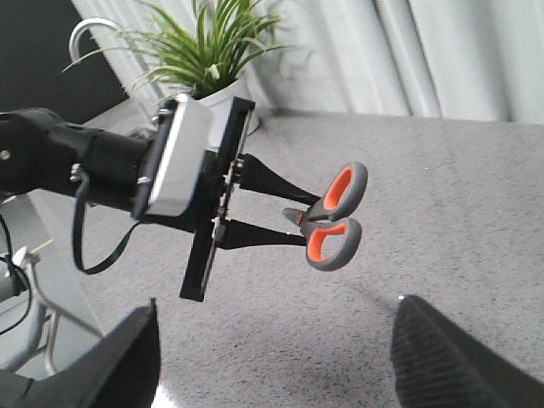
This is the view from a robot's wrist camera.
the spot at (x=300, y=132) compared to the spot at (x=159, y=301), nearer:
The spot at (x=159, y=301).
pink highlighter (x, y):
Not in view.
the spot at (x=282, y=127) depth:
109.6 cm.
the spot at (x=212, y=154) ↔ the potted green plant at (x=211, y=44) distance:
77.6 cm.
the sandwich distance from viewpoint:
Not in view.
